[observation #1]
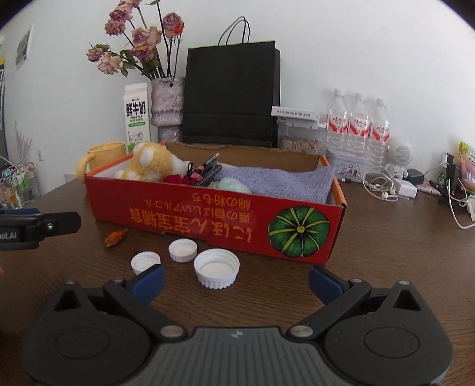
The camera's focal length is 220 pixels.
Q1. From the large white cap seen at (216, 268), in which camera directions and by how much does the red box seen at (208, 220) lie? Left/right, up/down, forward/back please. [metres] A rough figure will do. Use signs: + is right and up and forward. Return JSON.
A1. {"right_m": -0.01, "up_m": 0.04, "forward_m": 0.03}

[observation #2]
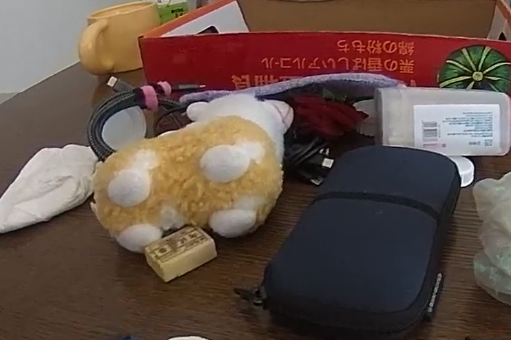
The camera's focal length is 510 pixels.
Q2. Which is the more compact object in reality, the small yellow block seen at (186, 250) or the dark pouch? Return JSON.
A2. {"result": "small yellow block"}

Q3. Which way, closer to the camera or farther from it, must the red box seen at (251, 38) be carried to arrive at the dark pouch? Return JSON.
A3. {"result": "closer"}

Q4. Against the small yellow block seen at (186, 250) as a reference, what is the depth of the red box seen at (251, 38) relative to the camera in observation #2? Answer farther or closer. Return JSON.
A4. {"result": "farther"}

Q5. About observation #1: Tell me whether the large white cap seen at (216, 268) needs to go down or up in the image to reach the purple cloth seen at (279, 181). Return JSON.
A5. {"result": "up"}

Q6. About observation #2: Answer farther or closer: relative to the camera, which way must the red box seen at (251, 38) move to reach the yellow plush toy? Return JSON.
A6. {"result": "closer"}

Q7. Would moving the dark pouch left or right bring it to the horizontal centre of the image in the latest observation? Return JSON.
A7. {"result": "left"}

